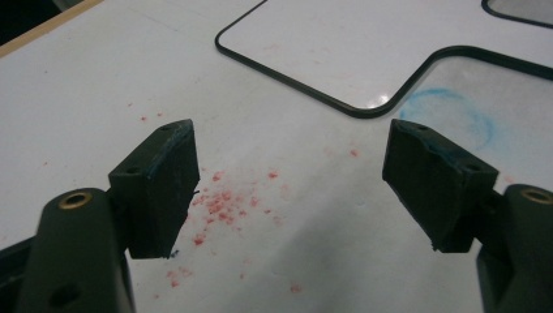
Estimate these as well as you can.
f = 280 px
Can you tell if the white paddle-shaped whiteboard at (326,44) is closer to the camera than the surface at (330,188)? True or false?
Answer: false
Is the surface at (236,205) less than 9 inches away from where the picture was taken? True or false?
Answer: true
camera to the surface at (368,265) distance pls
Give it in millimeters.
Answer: 120 millimeters
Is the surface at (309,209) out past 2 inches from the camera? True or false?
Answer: true
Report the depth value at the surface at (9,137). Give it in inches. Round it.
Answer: 9 inches
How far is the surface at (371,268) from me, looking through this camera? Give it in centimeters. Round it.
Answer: 12 centimeters
